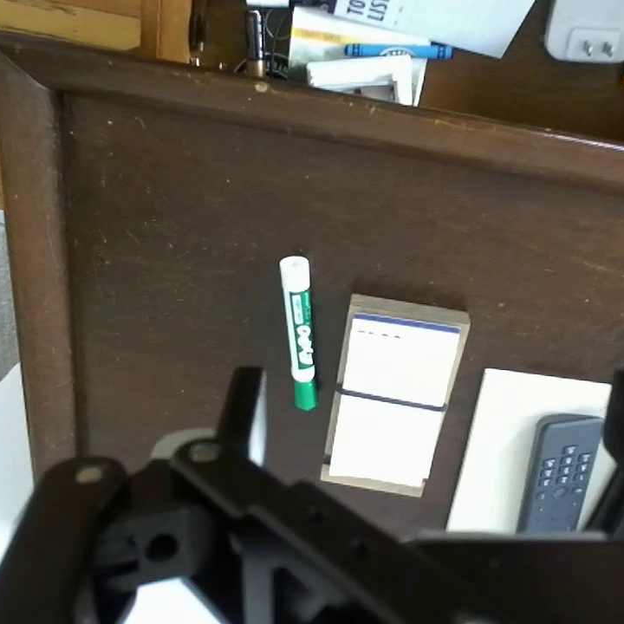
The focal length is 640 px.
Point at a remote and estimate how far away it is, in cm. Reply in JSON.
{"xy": [562, 477], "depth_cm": 45.3}
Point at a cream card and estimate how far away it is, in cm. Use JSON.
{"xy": [499, 451], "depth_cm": 47.5}
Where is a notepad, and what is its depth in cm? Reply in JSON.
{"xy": [399, 364], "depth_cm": 43.2}
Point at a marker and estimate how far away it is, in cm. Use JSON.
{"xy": [299, 333], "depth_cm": 43.9}
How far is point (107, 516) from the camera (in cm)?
9.9
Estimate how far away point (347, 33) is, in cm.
44.4
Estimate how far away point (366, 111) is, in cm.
34.6
